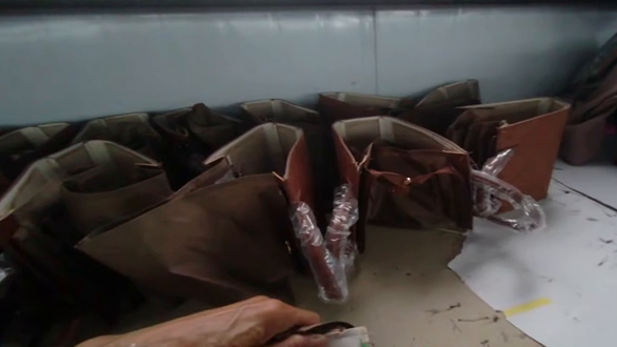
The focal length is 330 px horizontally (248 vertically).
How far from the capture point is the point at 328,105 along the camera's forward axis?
0.76 m

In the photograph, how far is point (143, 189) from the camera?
40.5 cm

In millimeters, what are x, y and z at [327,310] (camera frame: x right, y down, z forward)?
(25, 227, 408)

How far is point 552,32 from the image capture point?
910mm

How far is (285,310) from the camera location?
0.787 feet

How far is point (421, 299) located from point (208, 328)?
0.919ft

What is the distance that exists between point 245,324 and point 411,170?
335 mm

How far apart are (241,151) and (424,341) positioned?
1.305 ft

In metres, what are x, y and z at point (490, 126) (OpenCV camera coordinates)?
(0.294, -0.102, 0.500)

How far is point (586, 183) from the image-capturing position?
24.38 inches

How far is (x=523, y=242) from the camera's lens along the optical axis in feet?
1.53

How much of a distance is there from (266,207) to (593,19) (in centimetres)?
123.9

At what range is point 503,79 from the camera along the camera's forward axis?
0.97 m

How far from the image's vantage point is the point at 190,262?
351mm

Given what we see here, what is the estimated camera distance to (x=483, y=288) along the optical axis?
0.39 meters

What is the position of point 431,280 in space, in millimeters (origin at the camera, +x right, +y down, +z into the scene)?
(166, 194, 423)
